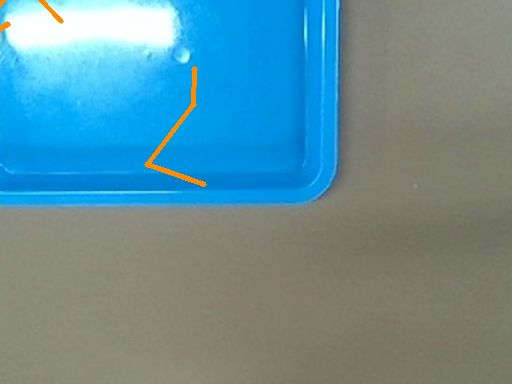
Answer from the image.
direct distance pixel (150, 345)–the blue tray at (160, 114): 22.5 cm
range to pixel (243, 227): 61.7 cm
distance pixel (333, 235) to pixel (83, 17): 30.3 cm
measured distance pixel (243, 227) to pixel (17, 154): 22.1 cm
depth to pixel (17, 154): 60.0 cm
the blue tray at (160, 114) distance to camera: 59.5 cm
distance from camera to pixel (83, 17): 57.8 cm
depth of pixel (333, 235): 61.9 cm
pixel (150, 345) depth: 63.8 cm
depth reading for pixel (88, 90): 59.0 cm
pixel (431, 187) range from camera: 61.2 cm
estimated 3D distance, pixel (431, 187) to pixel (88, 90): 32.7 cm
